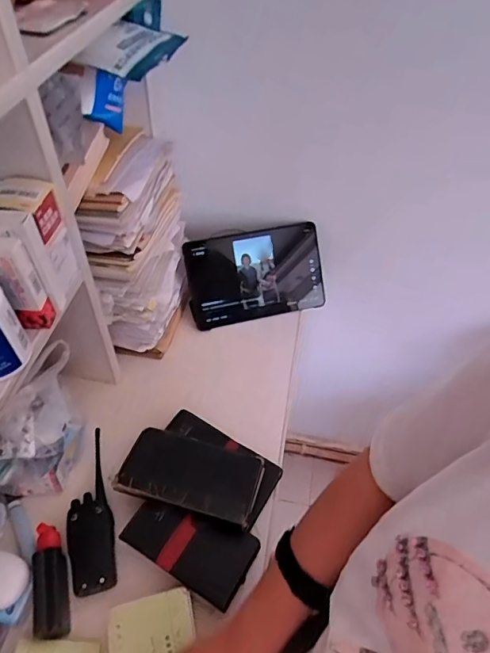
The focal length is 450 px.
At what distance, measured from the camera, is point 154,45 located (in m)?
0.527

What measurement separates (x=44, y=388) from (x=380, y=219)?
0.591 m

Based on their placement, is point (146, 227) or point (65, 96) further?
point (146, 227)

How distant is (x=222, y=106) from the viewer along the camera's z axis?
2.169 feet

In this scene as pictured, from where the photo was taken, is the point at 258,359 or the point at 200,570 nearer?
the point at 200,570

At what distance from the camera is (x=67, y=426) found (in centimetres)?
57.9

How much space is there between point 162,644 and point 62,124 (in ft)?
1.940

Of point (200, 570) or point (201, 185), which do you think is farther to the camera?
point (201, 185)

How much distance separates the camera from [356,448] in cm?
134.8

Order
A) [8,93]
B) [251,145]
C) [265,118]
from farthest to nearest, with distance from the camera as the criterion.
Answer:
[251,145] → [265,118] → [8,93]

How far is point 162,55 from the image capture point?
51.8 centimetres

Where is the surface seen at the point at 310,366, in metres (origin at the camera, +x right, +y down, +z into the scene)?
(0.168, 0.103, 1.163)

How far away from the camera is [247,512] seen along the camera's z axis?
54.9cm

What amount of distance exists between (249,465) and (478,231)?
55.4 centimetres

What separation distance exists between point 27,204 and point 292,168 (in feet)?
1.406

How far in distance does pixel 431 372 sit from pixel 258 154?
69.2 centimetres

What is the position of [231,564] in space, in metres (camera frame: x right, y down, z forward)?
(-0.015, 0.279, 0.531)

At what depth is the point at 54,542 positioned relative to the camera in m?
0.542

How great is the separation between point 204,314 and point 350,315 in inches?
15.41

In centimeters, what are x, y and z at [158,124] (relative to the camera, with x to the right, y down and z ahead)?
(-14.8, -34.5, 77.3)

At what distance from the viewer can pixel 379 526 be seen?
332mm

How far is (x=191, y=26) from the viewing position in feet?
2.064

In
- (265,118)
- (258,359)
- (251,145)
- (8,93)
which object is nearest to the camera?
(8,93)
